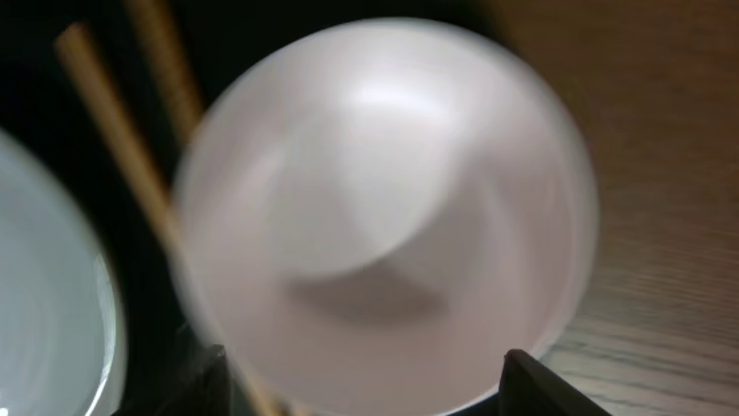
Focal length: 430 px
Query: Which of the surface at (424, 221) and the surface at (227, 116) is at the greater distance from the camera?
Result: The surface at (424, 221).
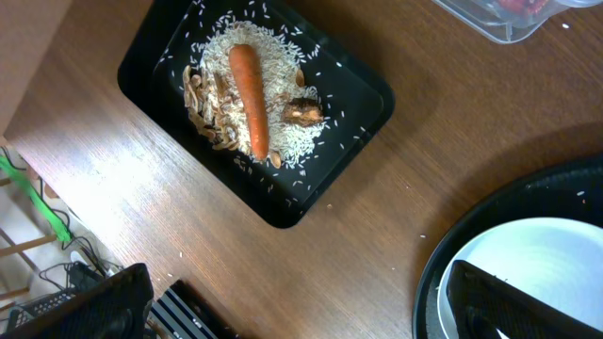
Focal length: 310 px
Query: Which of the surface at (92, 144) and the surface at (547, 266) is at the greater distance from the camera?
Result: The surface at (92, 144).
